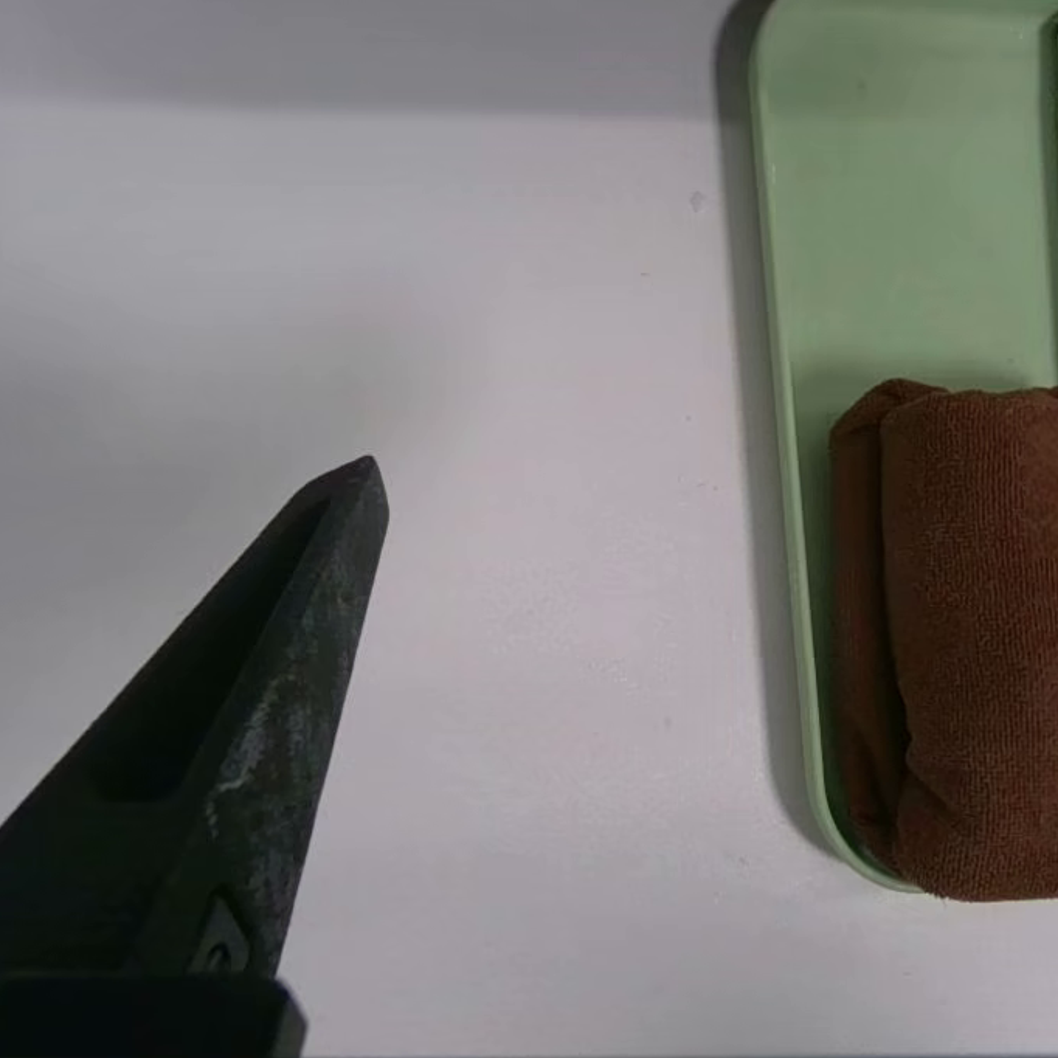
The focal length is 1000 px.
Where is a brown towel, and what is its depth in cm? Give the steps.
Pixel: (1006, 795)
Endpoints: (972, 393), (1012, 897)
Size in the image = √((1012 − 972)² + (897 − 393)²) = 506 px
Actual size ≈ 12.4 cm
Distance from the camera = focal length × actual size ÷ size in the image = 1000 × 12.4 ÷ 506 = 24.5 cm
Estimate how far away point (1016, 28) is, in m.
0.316
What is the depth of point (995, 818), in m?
0.238
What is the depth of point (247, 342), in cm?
25.2
